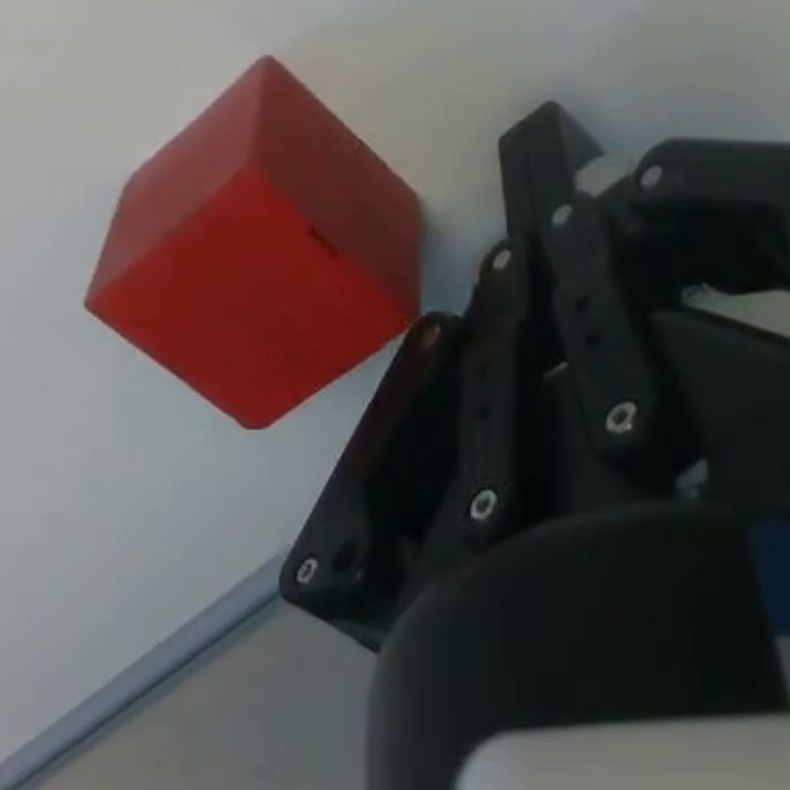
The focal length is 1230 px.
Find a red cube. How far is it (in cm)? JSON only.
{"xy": [257, 265], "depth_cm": 23.9}
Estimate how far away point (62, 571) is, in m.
0.372
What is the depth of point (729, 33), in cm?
26.6
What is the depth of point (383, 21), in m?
0.264
